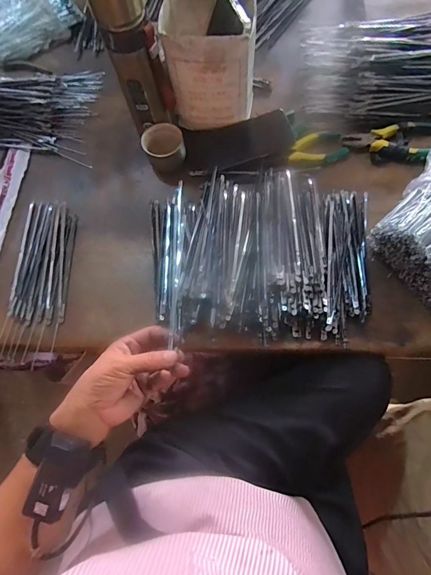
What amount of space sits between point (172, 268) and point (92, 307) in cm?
13.0

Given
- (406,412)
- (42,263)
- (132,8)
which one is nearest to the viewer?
(132,8)

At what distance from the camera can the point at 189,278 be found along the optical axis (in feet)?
1.588

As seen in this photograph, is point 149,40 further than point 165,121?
No

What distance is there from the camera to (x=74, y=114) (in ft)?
2.050

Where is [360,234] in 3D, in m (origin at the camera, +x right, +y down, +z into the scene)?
(0.211, -0.077, 0.499)

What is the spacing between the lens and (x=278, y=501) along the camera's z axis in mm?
391

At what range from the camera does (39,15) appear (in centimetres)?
67.2

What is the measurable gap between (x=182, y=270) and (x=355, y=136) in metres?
0.357

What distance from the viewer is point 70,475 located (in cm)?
29.8

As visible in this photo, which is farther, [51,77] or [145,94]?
[51,77]

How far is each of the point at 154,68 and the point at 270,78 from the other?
0.806 ft

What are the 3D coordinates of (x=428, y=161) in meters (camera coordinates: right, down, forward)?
(0.319, -0.188, 0.511)

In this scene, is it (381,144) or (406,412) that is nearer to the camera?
(381,144)

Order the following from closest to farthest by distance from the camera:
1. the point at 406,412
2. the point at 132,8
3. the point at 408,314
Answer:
the point at 132,8, the point at 408,314, the point at 406,412

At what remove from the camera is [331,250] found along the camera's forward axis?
1.566 ft

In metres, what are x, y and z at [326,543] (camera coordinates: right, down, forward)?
(0.132, 0.305, 0.396)

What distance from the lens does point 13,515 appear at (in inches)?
12.55

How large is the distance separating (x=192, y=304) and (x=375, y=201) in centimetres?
32.7

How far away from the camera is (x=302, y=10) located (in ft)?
2.190

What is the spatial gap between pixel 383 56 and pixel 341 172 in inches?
7.62

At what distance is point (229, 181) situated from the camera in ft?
1.771

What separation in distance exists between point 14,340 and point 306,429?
16.45 inches
